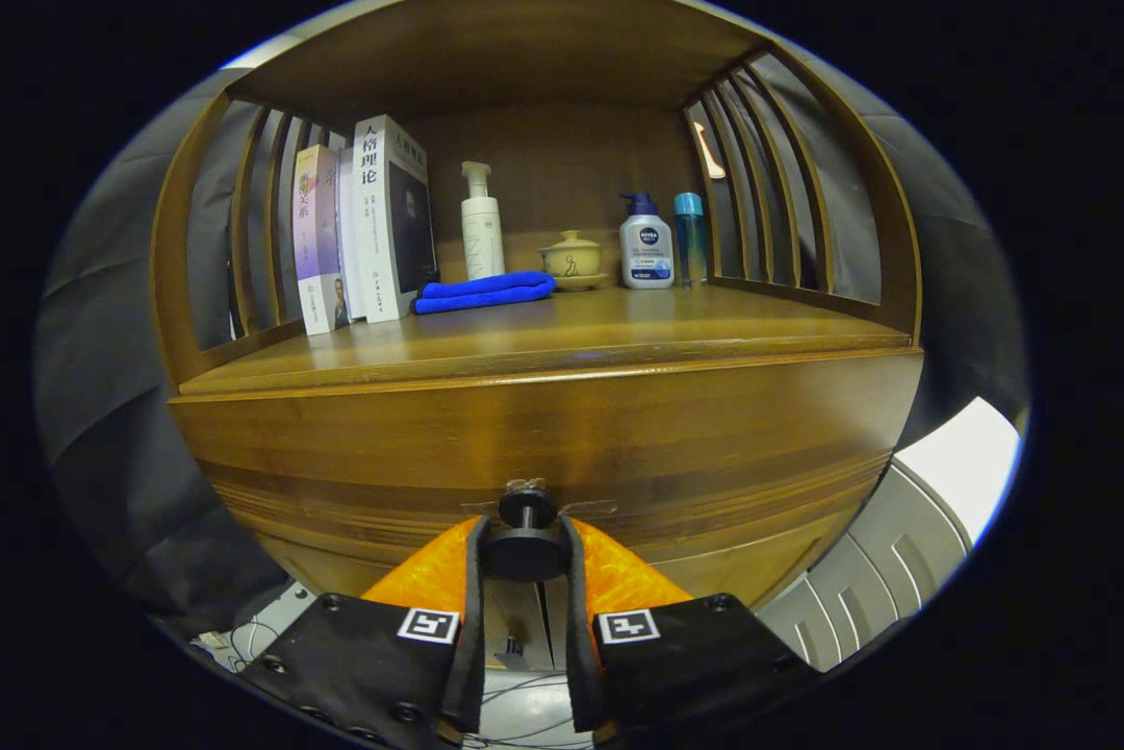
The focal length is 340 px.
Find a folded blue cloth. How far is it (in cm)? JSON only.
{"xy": [483, 291], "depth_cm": 30.2}
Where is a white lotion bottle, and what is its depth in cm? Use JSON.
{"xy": [647, 245], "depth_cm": 34.4}
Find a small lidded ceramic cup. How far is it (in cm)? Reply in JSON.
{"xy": [572, 258], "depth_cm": 35.1}
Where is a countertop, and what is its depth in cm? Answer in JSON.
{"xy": [545, 344], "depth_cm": 14.6}
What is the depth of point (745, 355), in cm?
13.0
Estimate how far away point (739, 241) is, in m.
0.324
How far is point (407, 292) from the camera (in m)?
0.314
